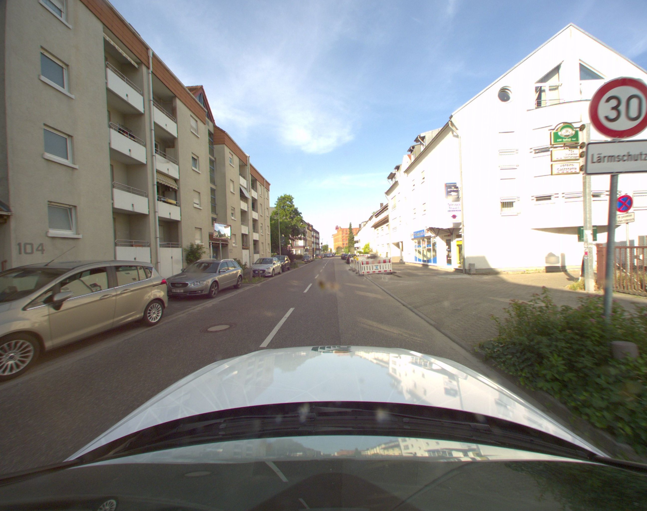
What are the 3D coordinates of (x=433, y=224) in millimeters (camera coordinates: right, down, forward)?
(8193, -2252, 18770)

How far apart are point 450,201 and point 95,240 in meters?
19.1

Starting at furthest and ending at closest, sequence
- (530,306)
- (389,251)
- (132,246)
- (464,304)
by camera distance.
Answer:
(389,251)
(132,246)
(464,304)
(530,306)

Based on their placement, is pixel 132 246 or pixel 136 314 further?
pixel 132 246

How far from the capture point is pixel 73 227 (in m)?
9.69

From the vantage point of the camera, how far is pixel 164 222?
54.1ft

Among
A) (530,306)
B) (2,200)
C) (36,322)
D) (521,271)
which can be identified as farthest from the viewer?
(521,271)

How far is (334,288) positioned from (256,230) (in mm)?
24976

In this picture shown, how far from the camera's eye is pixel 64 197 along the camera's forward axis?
9259 mm

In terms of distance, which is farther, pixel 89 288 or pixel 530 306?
pixel 89 288

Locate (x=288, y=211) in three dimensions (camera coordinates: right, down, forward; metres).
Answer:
(-9.85, -10.54, 60.98)

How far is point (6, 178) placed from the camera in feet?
25.4

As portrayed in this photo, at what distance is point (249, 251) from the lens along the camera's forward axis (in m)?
29.3

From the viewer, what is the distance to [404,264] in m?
25.9

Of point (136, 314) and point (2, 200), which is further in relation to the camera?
point (2, 200)

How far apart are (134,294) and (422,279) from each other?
1166 centimetres

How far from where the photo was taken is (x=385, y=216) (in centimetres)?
3594

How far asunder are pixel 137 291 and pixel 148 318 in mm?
759

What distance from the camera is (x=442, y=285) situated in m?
10.6

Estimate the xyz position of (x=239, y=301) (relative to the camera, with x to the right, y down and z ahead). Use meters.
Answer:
(-3.18, 1.67, 8.72)

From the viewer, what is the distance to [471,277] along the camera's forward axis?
12.8 m

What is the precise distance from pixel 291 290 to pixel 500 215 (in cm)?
1277

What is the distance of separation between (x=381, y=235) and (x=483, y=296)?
1320 inches
